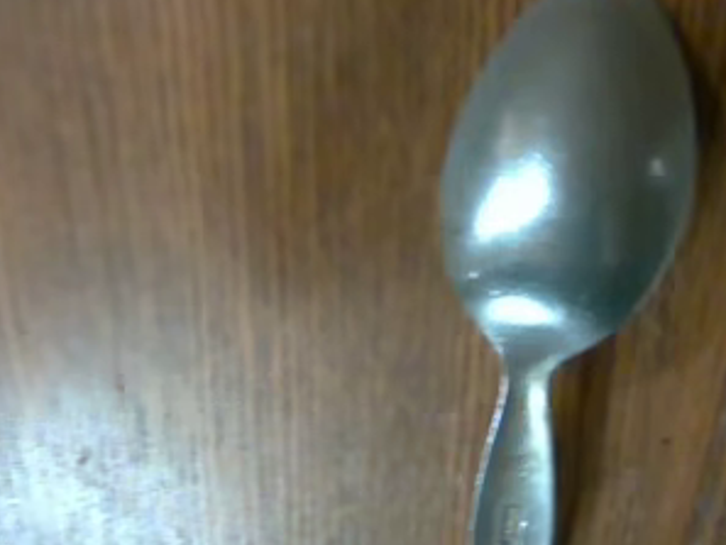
How far into the scene is the metal spoon near (568,179), counting from the camera? Reply in plain English.
The distance between the camera and the metal spoon near (568,179) comes out to 8.7 cm.
Camera-to-spot at pixel (460,69) range? Reply in plain English.
The camera depth at the spot at pixel (460,69) is 10.0 cm.
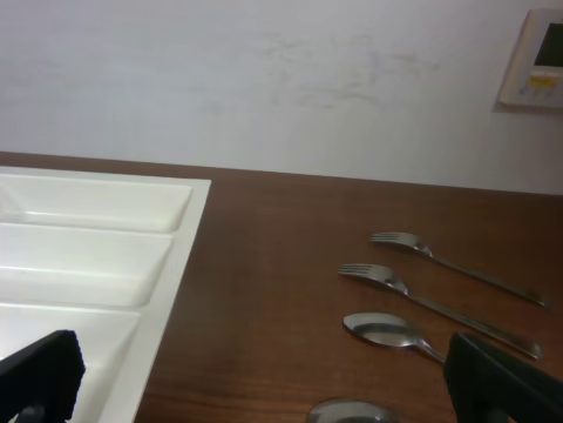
How far into the scene is the container near (40,254), counting from the camera? Reply in plain English.
The distance between the camera and the container near (40,254) comes out to 35.5 cm.
Camera-to-spot at pixel (62,146) range? Reply in plain English.
The camera depth at the spot at pixel (62,146) is 60.1 cm.
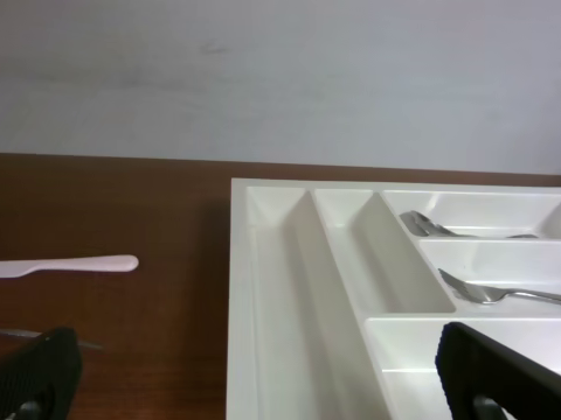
How far into the scene is the white plastic knife near (44,267), counting from the camera? Reply in plain English.
The distance between the camera and the white plastic knife near (44,267) comes out to 35.3 cm.
Camera-to-spot at pixel (175,358) range? Reply in plain English.
The camera depth at the spot at pixel (175,358) is 28.4 cm.
